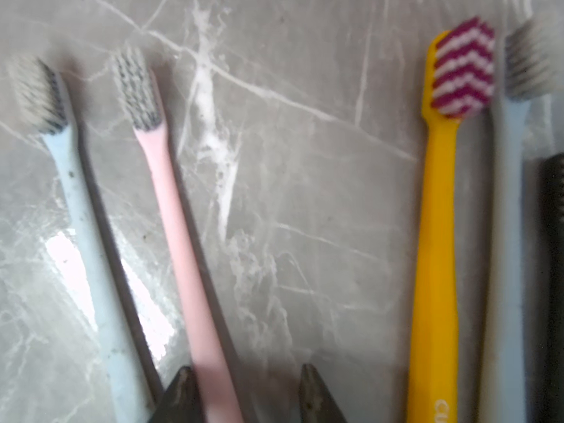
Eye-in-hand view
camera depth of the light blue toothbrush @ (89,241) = 9.4 centimetres
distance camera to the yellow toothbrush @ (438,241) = 9.9 centimetres
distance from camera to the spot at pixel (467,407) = 10.5 centimetres
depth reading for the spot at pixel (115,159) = 9.6 centimetres
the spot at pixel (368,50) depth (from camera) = 10.3 centimetres
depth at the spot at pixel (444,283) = 9.9 centimetres
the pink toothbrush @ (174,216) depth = 9.4 centimetres
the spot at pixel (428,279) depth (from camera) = 9.9 centimetres
